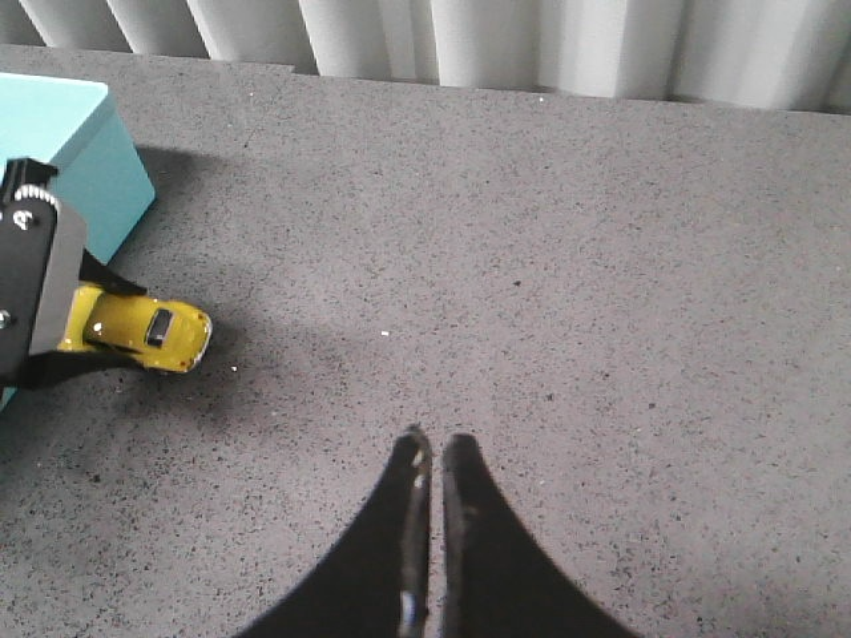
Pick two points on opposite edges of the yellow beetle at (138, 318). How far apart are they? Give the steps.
Real span ≈ 3.8 cm
Edges: (131, 356), (143, 296)
Span in the image = sqrt((143 - 131)^2 + (356 - 296)^2) = 61 px
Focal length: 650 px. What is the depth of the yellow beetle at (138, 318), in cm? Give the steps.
Depth = focal length * real span / span in the image = 650 * 3.8 / 61 = 40.5 cm
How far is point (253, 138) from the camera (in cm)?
59.2
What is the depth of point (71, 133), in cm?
44.5
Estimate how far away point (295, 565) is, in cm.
36.3
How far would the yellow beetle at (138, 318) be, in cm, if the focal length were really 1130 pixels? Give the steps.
Depth = focal length * real span / span in the image = 1130 * 3.8 / 61 = 70.4 cm
